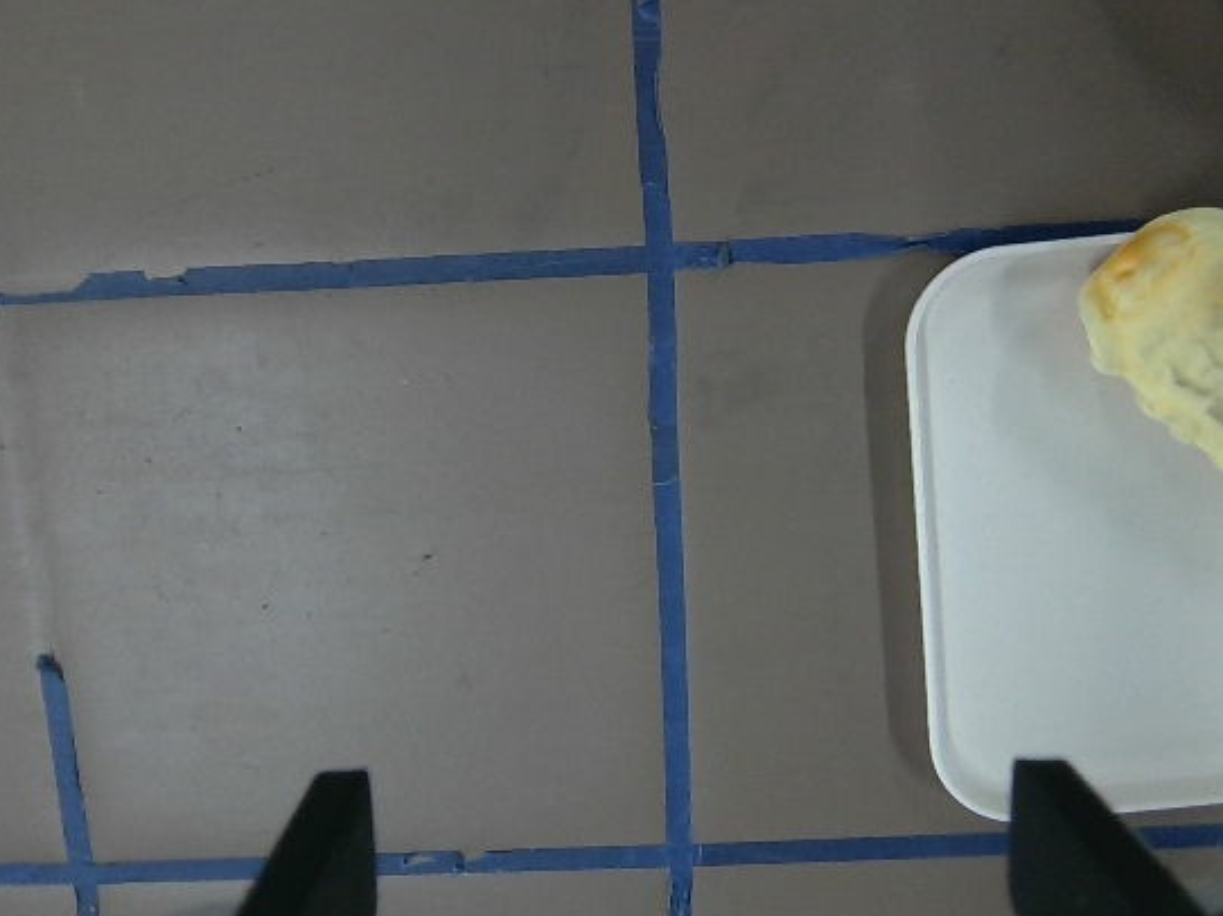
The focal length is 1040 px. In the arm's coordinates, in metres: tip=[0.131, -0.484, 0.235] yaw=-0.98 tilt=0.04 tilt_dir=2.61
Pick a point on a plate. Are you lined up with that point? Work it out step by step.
Plate: at (1127, 605)
Going straight down, the gripper lands at: (661, 493)
Offset right in the picture ~ 0.178 m
Offset up in the picture ~ -0.045 m
Picture right, in the arm's axes = (cos(yaw), sin(yaw)) = (cos(-0.98), sin(-0.98)) = (0.557, -0.830)
Picture up, in the arm's axes = (-sin(yaw), cos(yaw)) = (0.830, 0.557)
Move = offset right * picture right + offset up * picture up = 0.178 * (0.557, -0.830) + (-0.045) * (0.830, 0.557) = (0.062, -0.173) m
Target = tip + move = (0.131, -0.484) + (0.062, -0.173) = (0.193, -0.657) m
Distance to move = sqrt(0.062**2 + (-0.173)**2) = 0.184 m
Lined up (within 0.02 m)? 0.184 >= 0.02, so no
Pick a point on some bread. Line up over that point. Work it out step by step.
Bread: at (1201, 312)
Going straight down, the gripper lands at: (661, 493)
Offset right in the picture ~ 0.175 m
Offset up in the picture ~ 0.068 m
Picture right, in the arm's axes = (cos(yaw), sin(yaw)) = (cos(-0.98), sin(-0.98)) = (0.557, -0.830)
Picture up, in the arm's axes = (-sin(yaw), cos(yaw)) = (0.830, 0.557)
Move = offset right * picture right + offset up * picture up = 0.175 * (0.557, -0.830) + 0.068 * (0.830, 0.557) = (0.154, -0.107) m
Target = tip + move = (0.131, -0.484) + (0.154, -0.107) = (0.285, -0.591) m
Distance to move = sqrt(0.154**2 + (-0.107)**2) = 0.188 m
Lined up already (within 0.02 m)? 0.188 >= 0.02, so no
